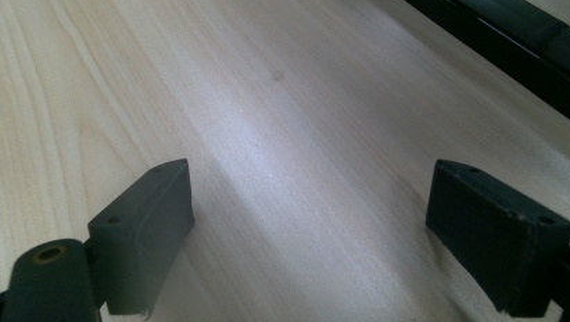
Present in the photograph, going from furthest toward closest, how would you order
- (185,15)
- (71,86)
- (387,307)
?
(185,15), (71,86), (387,307)

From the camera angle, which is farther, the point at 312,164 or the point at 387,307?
the point at 312,164

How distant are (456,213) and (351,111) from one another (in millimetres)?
60

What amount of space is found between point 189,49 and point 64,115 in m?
0.06

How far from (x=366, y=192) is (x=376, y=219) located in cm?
1.0

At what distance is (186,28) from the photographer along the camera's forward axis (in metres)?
0.15

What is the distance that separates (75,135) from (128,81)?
3.2 centimetres

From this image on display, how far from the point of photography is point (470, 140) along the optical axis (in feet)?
0.38

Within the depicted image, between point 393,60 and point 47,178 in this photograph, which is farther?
point 393,60

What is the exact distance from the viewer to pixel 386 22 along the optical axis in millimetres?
148

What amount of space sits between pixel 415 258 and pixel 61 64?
0.17m

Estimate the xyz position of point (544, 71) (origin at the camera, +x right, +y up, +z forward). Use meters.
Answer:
(0.104, 0.036, 0.121)

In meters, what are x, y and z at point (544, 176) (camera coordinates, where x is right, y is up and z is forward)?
(0.093, -0.006, 0.108)

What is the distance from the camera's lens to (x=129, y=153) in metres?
0.12

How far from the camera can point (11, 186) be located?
10.9cm

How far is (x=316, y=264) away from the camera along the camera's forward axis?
95 millimetres

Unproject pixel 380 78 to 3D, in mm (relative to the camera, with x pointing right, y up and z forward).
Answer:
(42, 36, 131)

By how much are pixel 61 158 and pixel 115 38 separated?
0.07m

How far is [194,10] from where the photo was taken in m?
0.16

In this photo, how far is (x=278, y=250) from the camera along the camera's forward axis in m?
0.10

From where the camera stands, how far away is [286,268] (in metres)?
0.10

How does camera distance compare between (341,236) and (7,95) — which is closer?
(341,236)

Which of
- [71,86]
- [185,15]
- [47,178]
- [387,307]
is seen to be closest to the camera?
[387,307]
